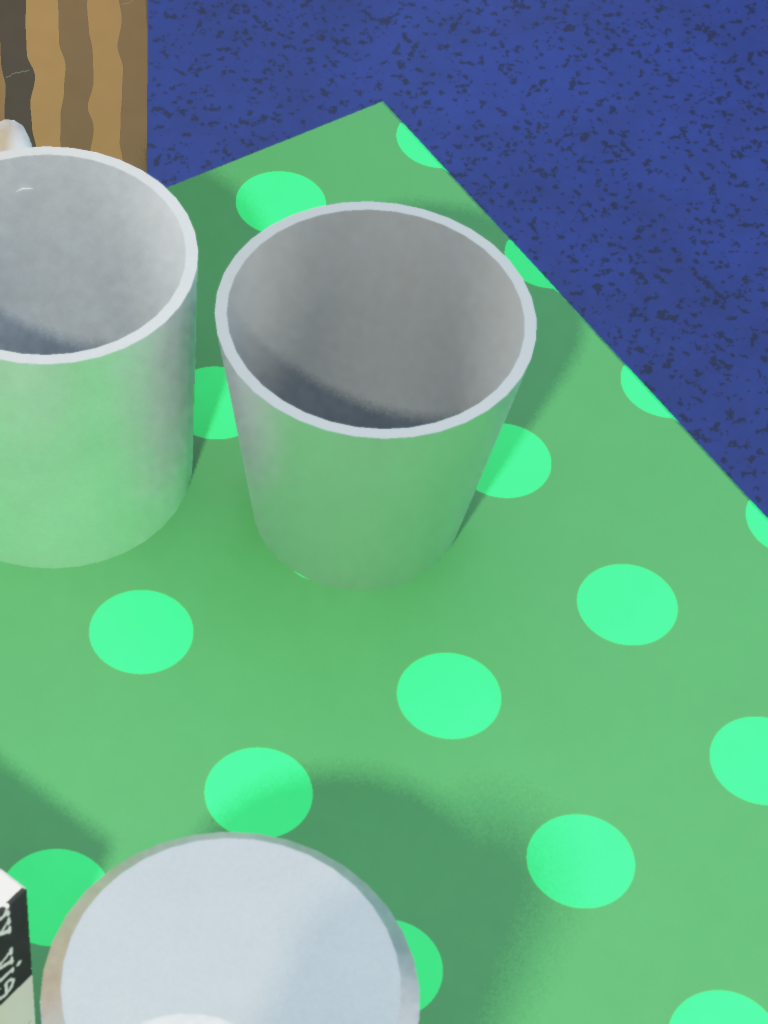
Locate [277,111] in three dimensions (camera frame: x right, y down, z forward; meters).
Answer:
(-0.084, -0.318, 2.113)

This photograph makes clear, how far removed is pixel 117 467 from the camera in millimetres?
691

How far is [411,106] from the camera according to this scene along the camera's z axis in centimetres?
212.8

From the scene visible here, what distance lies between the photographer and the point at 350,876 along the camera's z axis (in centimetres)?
53.7

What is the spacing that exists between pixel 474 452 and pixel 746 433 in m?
1.282

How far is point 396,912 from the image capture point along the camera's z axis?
65.7 cm

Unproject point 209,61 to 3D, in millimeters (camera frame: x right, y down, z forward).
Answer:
(-140, -362, 2144)

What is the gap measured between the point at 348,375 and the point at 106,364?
0.098 meters

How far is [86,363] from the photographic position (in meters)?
0.655

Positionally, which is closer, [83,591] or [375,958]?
[375,958]

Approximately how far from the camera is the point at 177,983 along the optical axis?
0.517 metres

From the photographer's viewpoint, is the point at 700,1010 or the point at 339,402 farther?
the point at 339,402

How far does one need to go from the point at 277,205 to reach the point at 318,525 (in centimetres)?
15.1

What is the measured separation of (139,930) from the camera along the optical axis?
52.3cm

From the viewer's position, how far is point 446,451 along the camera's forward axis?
0.664 m

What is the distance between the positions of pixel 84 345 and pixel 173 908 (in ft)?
0.863

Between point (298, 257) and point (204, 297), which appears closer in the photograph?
point (298, 257)
